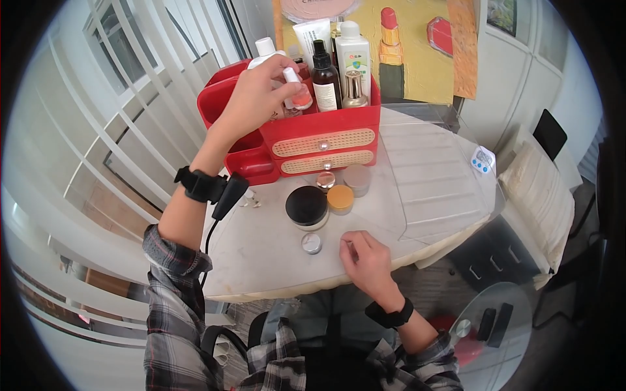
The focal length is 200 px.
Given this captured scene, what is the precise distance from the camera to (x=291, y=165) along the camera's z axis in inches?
16.31

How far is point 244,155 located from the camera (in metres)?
0.473

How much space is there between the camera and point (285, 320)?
0.433 meters

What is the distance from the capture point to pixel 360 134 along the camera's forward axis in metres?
0.345

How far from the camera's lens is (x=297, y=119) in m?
0.327

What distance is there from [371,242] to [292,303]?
1.093ft

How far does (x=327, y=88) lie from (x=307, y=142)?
0.112m

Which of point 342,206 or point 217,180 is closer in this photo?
point 217,180

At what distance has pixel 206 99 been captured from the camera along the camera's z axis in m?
0.326

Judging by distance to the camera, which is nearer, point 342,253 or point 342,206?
point 342,253

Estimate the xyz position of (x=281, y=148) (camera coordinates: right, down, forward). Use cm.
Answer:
(-4.8, -7.6, 37.3)

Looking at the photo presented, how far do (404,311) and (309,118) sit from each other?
379 millimetres

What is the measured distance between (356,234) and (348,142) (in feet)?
0.545

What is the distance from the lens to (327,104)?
30.3 cm

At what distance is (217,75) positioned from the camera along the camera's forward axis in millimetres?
355

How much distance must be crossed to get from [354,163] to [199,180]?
11.76 inches

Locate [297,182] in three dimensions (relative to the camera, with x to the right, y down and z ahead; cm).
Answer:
(-2.2, -1.5, 45.6)

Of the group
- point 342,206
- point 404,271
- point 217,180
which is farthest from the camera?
point 404,271

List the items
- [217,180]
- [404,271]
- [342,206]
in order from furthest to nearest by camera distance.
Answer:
[404,271], [342,206], [217,180]

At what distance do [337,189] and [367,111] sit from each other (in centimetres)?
15.7

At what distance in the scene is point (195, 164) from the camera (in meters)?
0.210

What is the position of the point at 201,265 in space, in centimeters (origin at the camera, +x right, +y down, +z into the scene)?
(-14.4, 10.5, 23.3)
